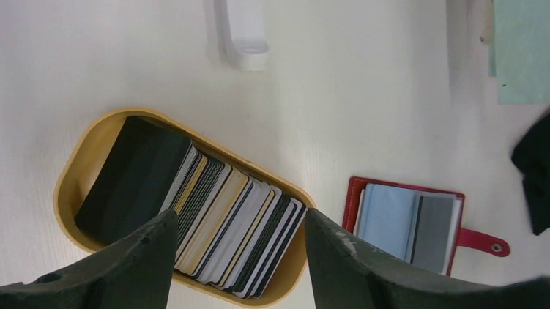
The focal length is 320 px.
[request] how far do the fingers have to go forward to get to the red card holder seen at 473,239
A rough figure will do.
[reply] Around 10cm
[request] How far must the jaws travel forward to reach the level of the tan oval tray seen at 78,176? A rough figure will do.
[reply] Around 6cm
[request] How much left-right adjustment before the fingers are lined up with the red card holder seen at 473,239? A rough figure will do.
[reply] Right by 28cm
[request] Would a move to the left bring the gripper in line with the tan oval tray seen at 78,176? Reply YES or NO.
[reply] YES
